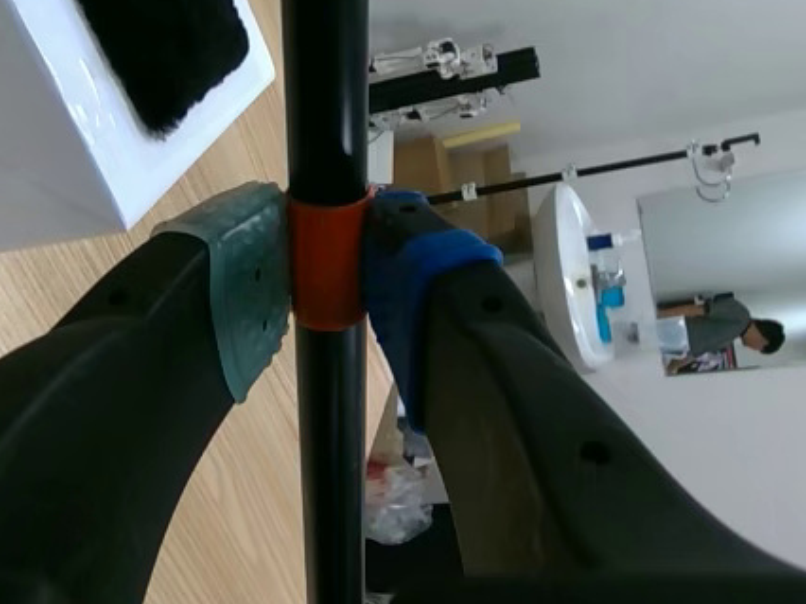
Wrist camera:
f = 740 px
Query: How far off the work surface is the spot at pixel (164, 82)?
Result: 8.7 centimetres
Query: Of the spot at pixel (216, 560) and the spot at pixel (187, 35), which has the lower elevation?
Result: the spot at pixel (216, 560)
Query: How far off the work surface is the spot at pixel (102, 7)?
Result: 8.4 centimetres
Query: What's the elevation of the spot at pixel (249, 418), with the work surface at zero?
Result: 0.0 centimetres
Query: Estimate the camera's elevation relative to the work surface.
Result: 25.2 centimetres
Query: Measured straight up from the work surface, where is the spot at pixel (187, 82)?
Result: 8.8 centimetres
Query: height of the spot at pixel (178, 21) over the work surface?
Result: 8.8 centimetres
